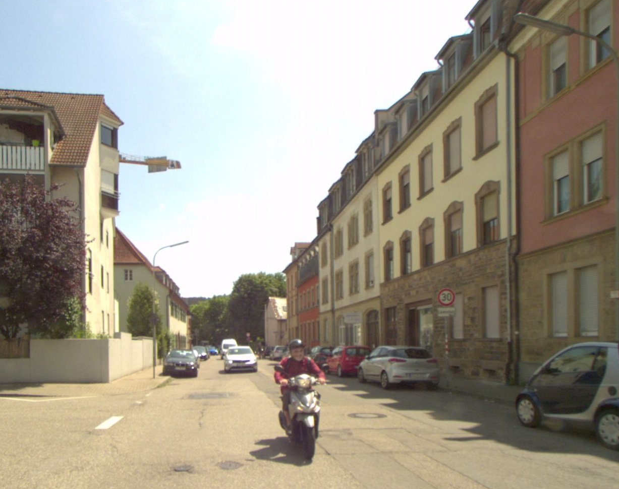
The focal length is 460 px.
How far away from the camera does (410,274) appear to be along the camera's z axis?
23614mm

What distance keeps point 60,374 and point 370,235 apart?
19987 millimetres

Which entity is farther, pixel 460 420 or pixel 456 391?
pixel 456 391

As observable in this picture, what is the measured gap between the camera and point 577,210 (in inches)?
558

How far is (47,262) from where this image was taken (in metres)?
14.7

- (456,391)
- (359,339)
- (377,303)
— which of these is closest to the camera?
(456,391)

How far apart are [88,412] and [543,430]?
31.9 feet

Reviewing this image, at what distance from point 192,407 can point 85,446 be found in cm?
490

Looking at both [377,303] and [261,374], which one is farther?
[377,303]

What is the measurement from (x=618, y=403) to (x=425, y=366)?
8.45 m

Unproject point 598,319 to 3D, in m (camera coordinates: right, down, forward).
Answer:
(7.23, 2.08, 13.14)

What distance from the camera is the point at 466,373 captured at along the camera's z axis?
18.2 metres

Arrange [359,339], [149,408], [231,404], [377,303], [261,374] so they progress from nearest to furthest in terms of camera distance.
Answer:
1. [149,408]
2. [231,404]
3. [261,374]
4. [377,303]
5. [359,339]

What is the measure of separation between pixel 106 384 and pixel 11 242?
6.94 metres

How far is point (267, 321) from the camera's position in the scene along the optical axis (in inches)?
3013

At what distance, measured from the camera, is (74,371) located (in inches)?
611

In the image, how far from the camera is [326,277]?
40333 millimetres

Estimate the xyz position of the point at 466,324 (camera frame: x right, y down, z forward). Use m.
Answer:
(5.82, 3.16, 18.64)

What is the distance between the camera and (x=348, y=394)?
14284 millimetres

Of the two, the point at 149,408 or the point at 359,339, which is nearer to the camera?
the point at 149,408

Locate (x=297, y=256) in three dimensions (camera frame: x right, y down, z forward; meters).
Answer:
(-1.88, 1.65, 57.11)

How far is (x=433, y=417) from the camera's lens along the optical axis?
10031mm

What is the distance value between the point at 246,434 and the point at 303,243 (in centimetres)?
4943
